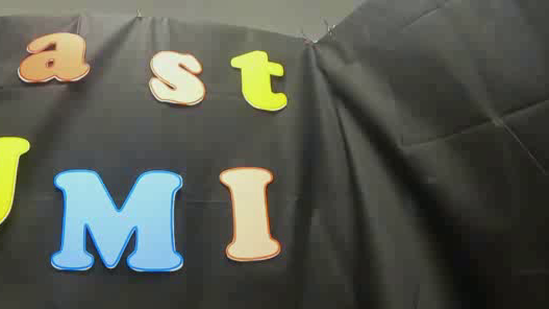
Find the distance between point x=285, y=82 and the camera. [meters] 1.363
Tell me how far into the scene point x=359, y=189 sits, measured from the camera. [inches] 45.1
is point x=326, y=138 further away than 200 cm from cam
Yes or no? No
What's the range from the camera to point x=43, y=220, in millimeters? 706
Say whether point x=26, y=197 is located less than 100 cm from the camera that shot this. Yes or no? Yes
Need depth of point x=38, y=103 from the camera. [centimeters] 83.5
